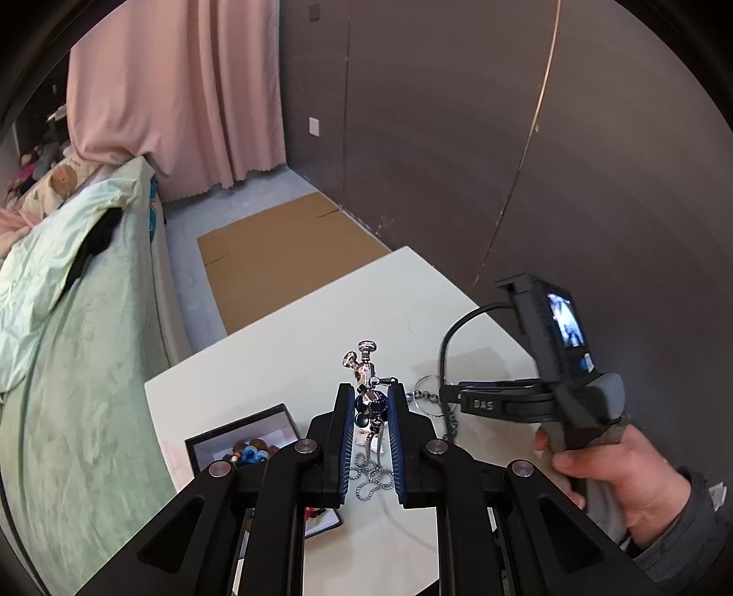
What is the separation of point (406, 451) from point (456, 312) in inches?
12.32

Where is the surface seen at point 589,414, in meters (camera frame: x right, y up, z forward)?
(0.140, -0.061, 0.131)

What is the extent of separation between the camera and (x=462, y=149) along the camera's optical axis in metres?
0.618

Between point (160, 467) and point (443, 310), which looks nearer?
point (160, 467)

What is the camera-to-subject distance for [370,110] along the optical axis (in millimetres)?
798

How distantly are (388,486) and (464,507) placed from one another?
0.732ft

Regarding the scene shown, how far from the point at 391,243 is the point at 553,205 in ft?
2.279

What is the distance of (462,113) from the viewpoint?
55.0 cm

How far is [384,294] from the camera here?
385mm

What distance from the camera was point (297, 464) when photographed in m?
0.069

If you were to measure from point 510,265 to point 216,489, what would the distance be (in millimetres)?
772

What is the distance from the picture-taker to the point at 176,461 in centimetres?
23.0

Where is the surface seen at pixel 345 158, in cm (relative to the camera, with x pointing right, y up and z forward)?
(-10.2, 69.1, 107.4)

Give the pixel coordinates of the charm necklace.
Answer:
(369, 404)

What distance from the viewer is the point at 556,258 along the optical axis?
54.7 centimetres

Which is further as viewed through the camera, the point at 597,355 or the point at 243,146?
the point at 243,146

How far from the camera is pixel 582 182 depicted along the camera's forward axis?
1.326 ft

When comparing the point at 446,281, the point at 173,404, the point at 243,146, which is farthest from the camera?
the point at 243,146
